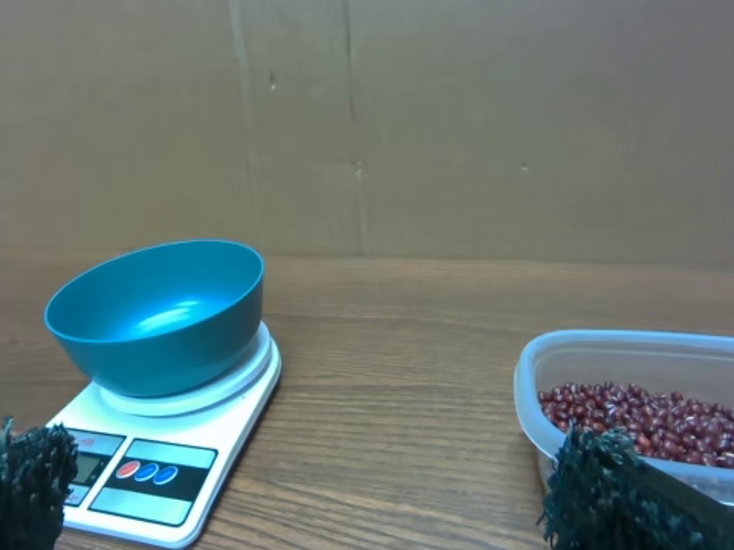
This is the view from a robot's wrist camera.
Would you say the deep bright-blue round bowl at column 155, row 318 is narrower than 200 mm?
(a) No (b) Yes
b
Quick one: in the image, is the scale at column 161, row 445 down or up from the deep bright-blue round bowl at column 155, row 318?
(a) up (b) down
b
